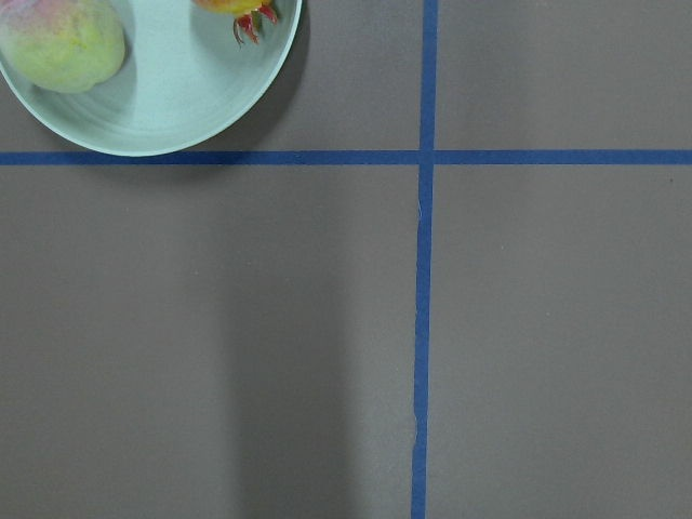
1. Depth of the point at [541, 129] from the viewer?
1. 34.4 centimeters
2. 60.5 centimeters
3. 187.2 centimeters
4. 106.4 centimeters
1
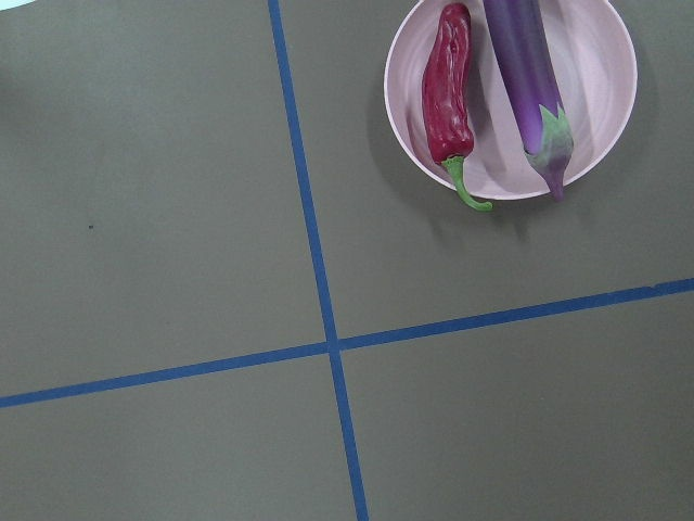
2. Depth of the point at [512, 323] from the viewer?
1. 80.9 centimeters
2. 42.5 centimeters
2
